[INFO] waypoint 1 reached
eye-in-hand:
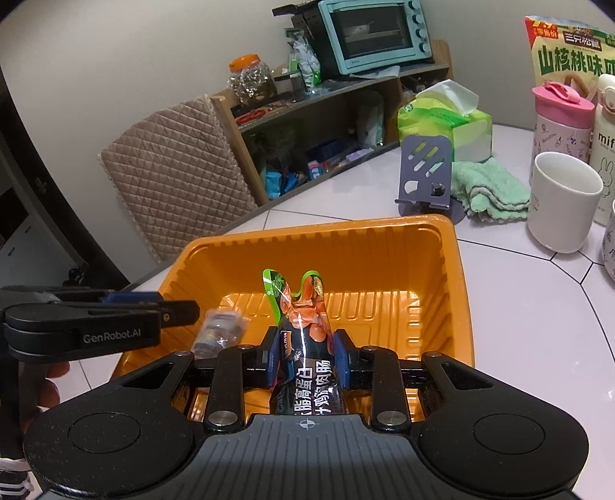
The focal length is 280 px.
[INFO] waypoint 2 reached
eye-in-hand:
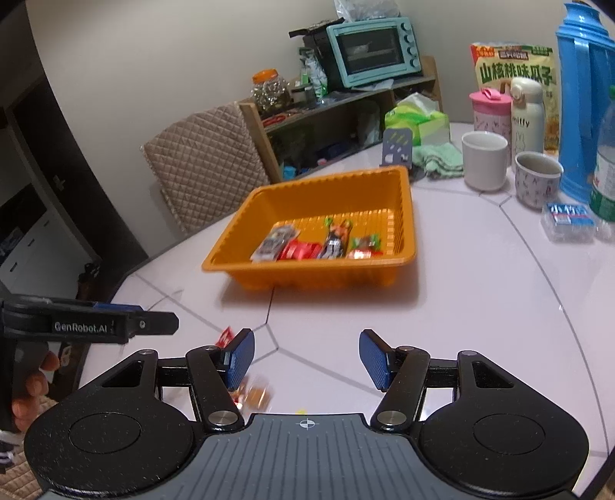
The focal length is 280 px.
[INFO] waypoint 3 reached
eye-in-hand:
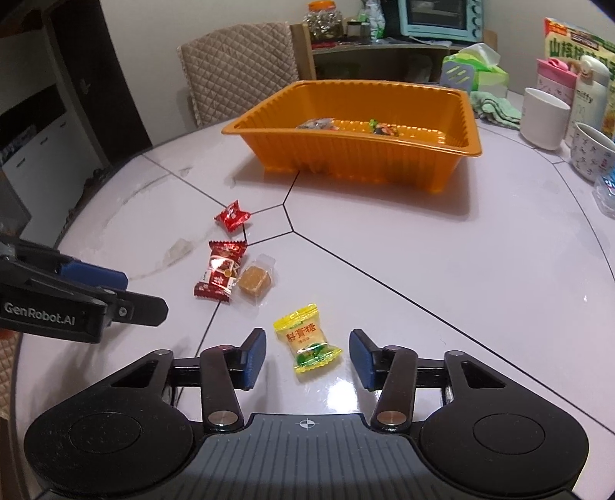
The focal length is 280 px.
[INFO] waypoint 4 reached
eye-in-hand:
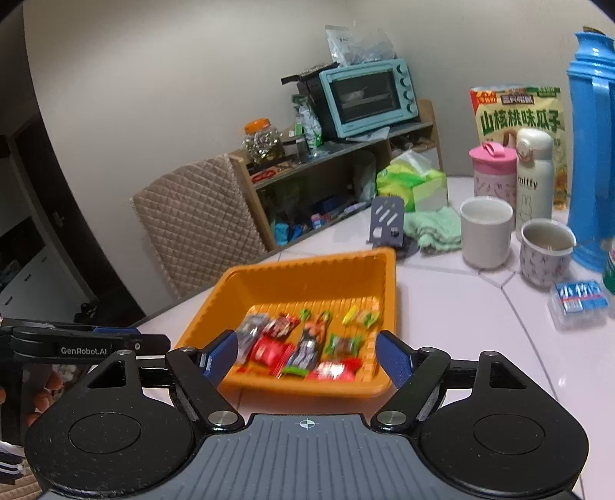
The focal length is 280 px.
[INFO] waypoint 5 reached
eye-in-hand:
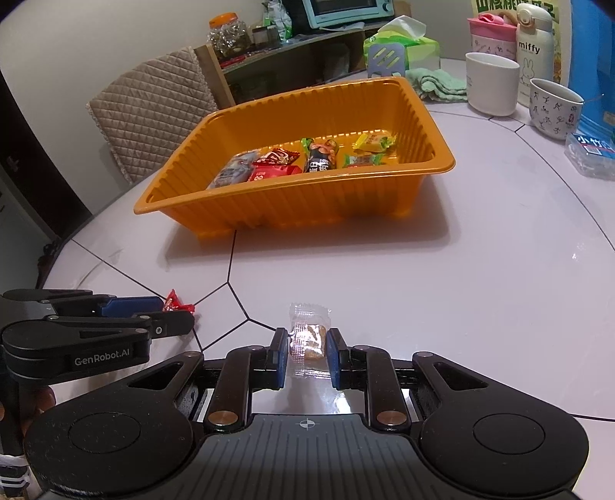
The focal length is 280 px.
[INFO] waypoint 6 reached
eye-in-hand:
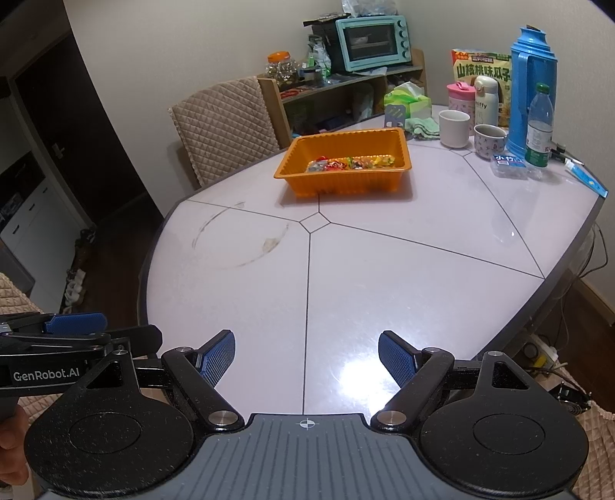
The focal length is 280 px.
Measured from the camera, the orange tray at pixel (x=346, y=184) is 0.565m away.
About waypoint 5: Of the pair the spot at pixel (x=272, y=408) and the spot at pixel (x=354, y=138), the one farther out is the spot at pixel (x=354, y=138).
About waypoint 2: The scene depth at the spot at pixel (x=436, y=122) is 0.529m.
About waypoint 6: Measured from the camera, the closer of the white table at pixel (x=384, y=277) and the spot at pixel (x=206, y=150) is the white table at pixel (x=384, y=277).
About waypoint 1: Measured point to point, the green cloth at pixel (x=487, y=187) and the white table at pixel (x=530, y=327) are 0.165m apart.
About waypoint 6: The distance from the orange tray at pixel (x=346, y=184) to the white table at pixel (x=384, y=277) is 0.233m.
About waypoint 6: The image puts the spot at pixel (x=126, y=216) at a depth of 2.508m.
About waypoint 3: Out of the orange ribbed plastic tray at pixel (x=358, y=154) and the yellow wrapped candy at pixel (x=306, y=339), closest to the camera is the yellow wrapped candy.
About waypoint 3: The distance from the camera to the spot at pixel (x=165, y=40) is 0.861m.
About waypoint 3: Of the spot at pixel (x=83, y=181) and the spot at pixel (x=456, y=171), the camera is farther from the spot at pixel (x=83, y=181).
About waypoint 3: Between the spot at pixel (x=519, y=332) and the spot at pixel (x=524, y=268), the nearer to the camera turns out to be the spot at pixel (x=519, y=332).
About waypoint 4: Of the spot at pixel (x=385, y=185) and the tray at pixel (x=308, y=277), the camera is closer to the tray at pixel (x=308, y=277).
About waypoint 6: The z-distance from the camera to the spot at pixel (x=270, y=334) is 0.401m.
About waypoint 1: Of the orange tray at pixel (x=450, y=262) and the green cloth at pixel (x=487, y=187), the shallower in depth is the orange tray.
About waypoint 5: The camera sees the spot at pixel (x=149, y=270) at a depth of 0.283m.
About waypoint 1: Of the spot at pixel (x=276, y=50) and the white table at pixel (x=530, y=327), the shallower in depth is the white table at pixel (x=530, y=327).
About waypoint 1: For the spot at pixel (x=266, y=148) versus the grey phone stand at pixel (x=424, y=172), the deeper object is the spot at pixel (x=266, y=148).
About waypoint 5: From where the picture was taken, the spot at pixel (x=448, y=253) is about 0.205m away.
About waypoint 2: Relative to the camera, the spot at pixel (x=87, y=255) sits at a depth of 2.505m.
